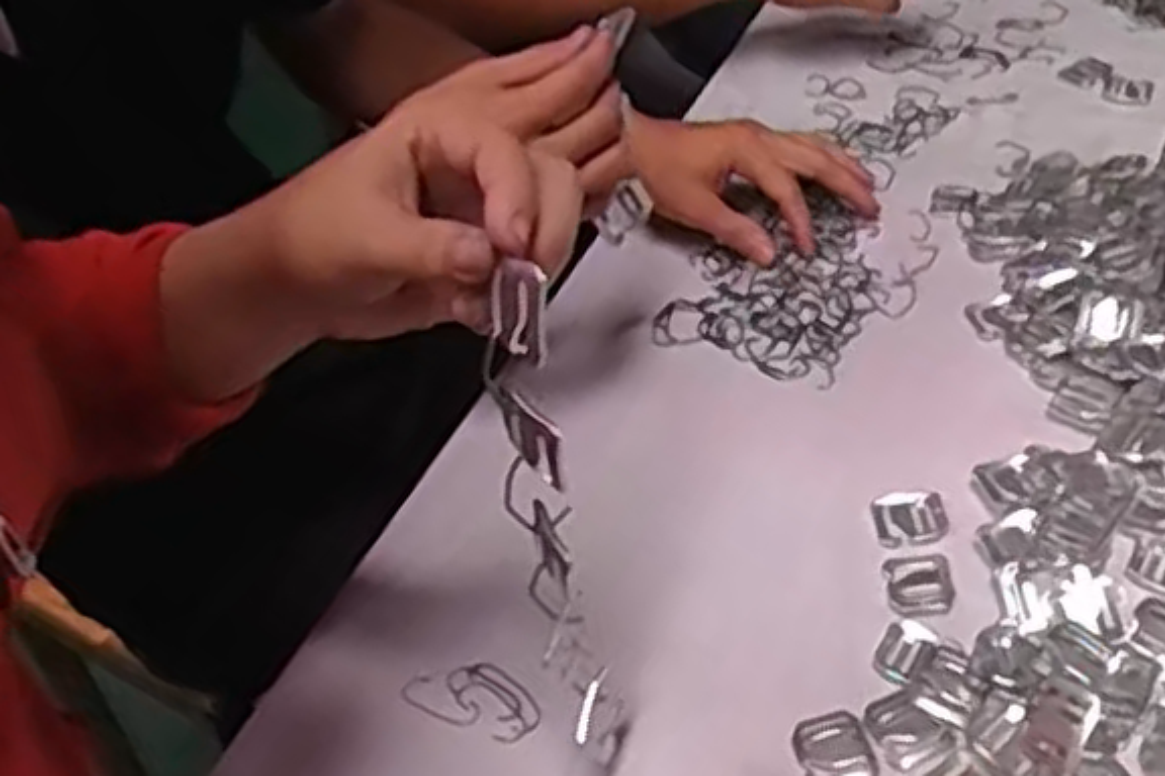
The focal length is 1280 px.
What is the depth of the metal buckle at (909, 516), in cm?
63.0
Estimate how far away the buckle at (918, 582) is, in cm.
59.5
